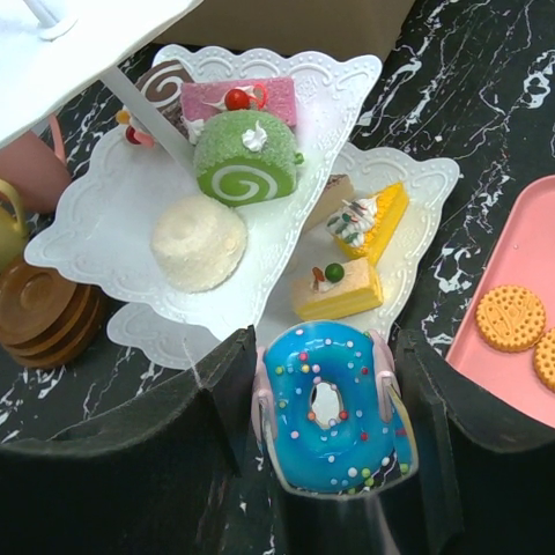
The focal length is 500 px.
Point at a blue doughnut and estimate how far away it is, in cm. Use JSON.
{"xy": [332, 453], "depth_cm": 19.5}
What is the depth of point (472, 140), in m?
0.45
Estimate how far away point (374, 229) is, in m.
0.40
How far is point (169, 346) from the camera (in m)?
0.43
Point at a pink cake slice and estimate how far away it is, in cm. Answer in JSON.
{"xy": [199, 93], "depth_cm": 30.1}
